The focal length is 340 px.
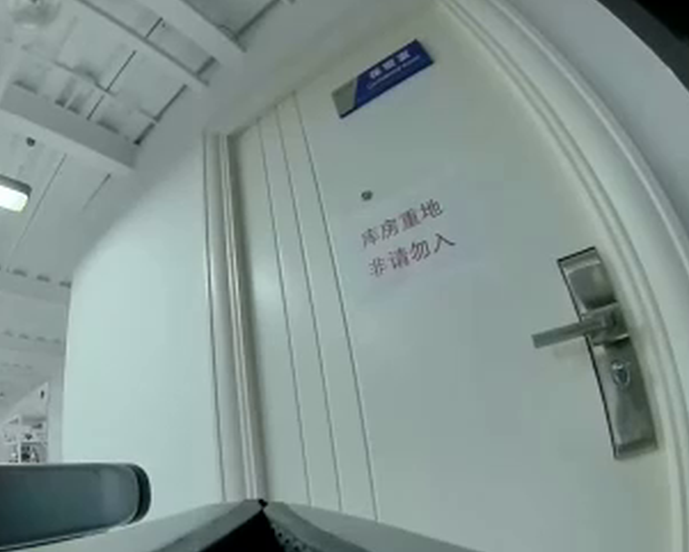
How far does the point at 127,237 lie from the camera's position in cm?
138.2

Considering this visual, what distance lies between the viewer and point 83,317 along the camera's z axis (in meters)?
1.421

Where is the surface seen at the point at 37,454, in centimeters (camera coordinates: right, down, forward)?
(-364.9, 208.3, 275.7)

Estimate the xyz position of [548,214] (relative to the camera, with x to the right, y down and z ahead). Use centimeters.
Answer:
(38.1, -12.2, 63.7)

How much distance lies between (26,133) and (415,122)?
1.726m

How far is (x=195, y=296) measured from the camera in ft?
3.231

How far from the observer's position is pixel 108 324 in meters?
1.250

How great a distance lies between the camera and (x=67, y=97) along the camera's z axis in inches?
50.87

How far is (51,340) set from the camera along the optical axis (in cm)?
306.1

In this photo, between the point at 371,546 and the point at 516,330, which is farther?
the point at 516,330

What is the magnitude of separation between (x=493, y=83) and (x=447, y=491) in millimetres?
859

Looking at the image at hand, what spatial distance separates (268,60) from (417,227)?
935 mm

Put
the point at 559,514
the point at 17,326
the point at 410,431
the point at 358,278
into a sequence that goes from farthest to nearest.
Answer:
the point at 17,326, the point at 358,278, the point at 410,431, the point at 559,514

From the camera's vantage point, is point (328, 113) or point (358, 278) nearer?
point (358, 278)

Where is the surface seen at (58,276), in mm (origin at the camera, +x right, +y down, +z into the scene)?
(-2421, -90, 2348)

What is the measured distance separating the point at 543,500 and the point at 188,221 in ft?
4.022

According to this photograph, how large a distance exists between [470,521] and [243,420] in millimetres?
546

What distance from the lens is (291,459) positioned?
709 millimetres

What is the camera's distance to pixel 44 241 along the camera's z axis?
77.36 inches

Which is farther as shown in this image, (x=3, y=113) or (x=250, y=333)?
(x=3, y=113)

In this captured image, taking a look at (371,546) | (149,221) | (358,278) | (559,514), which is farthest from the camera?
(149,221)

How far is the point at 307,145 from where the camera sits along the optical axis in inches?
39.47

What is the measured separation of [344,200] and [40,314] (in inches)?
137.22
